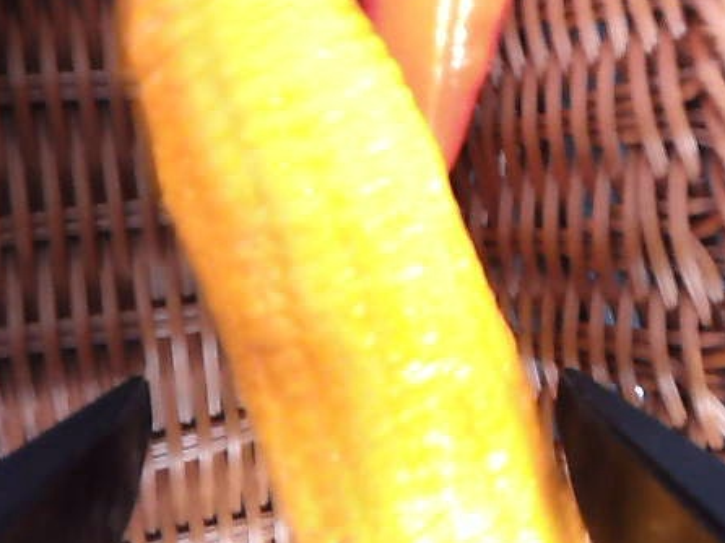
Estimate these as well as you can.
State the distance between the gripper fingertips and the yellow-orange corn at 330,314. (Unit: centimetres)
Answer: Estimated at 1.9 centimetres.
